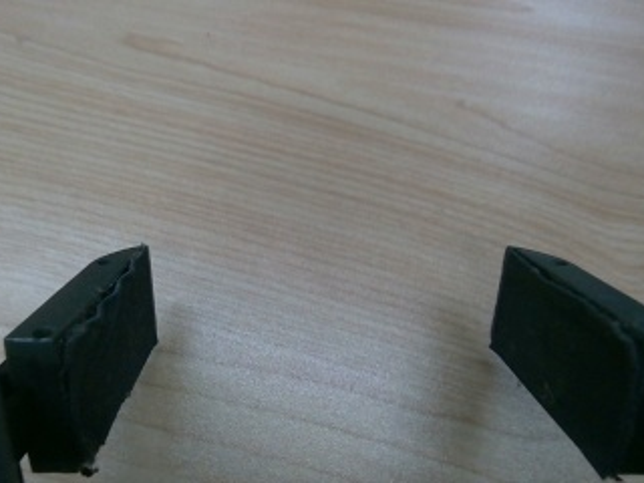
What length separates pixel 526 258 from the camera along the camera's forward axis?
0.280 feet

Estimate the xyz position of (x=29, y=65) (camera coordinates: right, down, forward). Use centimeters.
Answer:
(-9.9, -6.0, 13.9)

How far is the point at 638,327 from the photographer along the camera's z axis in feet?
0.214

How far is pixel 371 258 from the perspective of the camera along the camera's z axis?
4.66 inches

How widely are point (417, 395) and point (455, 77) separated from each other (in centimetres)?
10.7

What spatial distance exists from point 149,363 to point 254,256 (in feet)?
0.121

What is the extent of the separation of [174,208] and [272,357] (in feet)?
0.163

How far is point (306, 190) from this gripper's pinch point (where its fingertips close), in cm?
2.6

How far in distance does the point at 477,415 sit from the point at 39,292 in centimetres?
11.0

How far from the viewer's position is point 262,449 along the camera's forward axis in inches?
3.73

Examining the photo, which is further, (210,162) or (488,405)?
(210,162)

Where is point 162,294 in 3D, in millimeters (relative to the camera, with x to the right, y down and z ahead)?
(-41, 14, 108)

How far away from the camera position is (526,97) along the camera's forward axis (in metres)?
0.151

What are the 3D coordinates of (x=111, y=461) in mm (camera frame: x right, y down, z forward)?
(-45, 47, 90)

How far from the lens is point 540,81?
15.5 centimetres

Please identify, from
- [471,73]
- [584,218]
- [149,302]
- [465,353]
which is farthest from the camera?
[471,73]

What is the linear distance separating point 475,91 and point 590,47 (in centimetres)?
5.2

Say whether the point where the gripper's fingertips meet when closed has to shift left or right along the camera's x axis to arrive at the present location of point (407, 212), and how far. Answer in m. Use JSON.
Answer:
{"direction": "right", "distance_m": 0.024}

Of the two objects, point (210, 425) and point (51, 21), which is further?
point (51, 21)

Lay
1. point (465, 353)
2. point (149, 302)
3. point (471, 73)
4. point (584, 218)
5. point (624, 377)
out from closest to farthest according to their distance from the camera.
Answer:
1. point (624, 377)
2. point (149, 302)
3. point (465, 353)
4. point (584, 218)
5. point (471, 73)

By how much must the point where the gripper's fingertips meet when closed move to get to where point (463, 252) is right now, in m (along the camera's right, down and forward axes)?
(0.038, -0.003, 0.009)

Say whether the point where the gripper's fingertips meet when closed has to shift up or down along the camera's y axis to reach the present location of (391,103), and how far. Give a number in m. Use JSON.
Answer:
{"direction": "up", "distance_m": 0.051}

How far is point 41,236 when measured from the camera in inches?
4.40

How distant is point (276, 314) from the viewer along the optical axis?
4.28 inches

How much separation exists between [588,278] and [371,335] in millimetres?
48

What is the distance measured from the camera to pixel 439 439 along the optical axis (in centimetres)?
10.0

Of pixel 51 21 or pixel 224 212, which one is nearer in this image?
pixel 224 212
